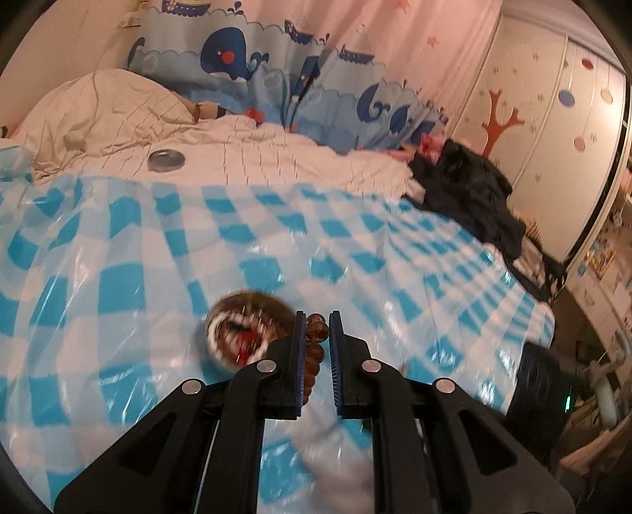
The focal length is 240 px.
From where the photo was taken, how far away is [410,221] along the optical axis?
0.762 metres

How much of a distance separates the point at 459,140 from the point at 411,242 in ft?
4.755

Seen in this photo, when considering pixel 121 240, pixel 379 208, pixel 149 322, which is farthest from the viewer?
pixel 379 208

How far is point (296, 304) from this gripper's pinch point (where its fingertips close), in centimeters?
16.7

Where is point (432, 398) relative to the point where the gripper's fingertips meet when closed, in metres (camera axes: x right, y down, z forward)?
(0.037, 0.009, -0.071)

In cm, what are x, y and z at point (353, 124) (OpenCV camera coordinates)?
(17.5, -58.7, 95.1)

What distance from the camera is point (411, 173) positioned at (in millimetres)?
1075

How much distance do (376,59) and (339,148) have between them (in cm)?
45.5

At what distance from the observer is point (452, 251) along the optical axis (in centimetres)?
66.3

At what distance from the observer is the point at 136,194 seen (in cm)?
27.0

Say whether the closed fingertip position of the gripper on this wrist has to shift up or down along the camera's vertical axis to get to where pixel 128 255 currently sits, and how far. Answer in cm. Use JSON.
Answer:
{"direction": "up", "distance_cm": 3.8}

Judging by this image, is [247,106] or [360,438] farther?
[247,106]

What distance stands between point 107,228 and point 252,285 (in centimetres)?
21.2

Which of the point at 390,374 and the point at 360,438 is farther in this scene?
the point at 360,438

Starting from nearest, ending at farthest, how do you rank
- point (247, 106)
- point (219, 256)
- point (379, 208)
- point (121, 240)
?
1. point (121, 240)
2. point (219, 256)
3. point (379, 208)
4. point (247, 106)

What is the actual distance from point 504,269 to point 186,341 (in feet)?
3.045

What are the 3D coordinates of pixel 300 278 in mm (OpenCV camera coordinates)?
(-18, 28, 330)

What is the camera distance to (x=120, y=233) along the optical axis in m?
0.223

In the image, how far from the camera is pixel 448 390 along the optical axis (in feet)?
0.193

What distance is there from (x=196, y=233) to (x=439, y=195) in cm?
87.2

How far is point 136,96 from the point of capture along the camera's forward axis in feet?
1.777

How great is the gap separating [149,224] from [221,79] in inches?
32.46

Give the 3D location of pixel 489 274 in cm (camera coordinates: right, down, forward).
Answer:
(56.3, 5.1, 63.6)

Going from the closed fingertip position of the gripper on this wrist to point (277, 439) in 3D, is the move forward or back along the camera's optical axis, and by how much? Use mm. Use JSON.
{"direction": "forward", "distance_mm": 49}

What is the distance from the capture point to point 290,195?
1.749 ft

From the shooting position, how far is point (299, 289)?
308 mm

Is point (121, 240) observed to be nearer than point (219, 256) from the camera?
Yes
